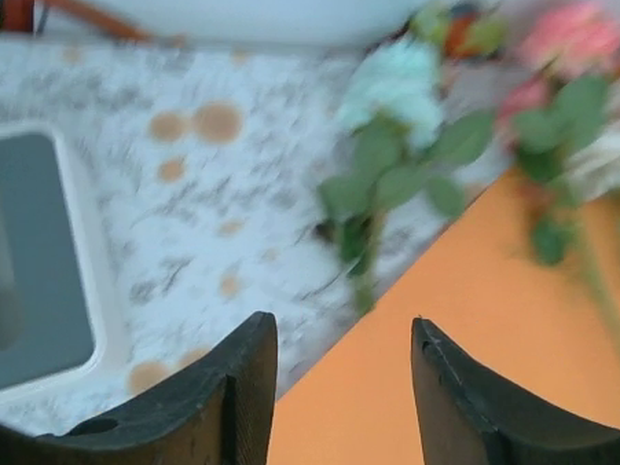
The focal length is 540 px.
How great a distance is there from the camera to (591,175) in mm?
420

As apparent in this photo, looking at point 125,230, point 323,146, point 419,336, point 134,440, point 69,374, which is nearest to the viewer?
point 134,440

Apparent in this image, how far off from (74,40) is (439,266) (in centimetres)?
36.3

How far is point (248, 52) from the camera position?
480mm

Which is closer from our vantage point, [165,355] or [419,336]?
[419,336]

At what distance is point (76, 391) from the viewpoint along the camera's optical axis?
0.388 metres

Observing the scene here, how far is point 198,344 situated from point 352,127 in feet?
0.678

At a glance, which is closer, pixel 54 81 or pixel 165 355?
pixel 165 355

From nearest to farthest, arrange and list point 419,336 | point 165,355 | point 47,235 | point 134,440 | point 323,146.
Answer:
point 134,440 → point 419,336 → point 47,235 → point 165,355 → point 323,146

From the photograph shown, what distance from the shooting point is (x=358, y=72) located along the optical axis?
0.441 metres

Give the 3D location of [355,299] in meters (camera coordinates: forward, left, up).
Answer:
(0.416, -0.036, -0.052)

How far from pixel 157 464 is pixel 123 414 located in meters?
0.025

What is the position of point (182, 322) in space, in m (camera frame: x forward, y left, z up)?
(0.406, 0.095, -0.068)

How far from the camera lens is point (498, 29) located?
17.87 inches

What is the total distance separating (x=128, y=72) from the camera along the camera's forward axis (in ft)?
1.534

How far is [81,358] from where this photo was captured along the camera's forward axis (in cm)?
33.8

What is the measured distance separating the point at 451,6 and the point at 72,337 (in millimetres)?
379

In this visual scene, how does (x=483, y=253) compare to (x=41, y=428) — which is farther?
(x=483, y=253)

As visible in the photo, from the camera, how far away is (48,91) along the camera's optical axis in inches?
18.08

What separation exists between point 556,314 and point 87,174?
385 mm

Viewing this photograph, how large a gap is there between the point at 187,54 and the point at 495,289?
32.6cm

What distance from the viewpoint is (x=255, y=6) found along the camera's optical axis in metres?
0.455

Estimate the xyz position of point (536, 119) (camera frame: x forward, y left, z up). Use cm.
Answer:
(40.7, -17.4, 8.7)
